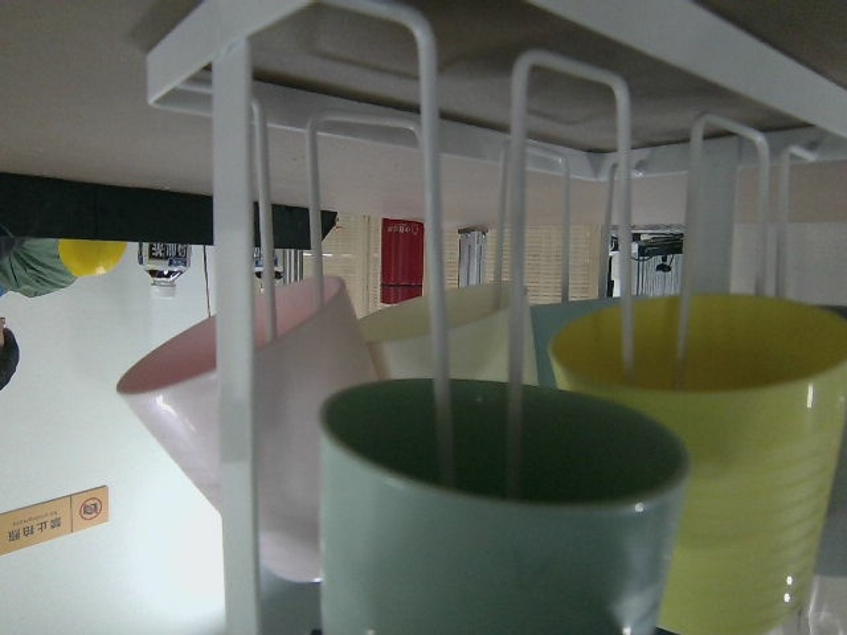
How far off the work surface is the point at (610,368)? 3.6 inches
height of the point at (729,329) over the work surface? 3.1 inches
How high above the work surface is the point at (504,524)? 4.0 inches
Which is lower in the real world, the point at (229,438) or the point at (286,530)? the point at (229,438)
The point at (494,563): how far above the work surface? 4.3 inches
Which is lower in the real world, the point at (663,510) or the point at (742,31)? the point at (742,31)
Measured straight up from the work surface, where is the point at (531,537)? 4.1 inches
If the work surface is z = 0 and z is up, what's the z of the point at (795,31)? 0.0 inches
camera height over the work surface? 2.4 inches
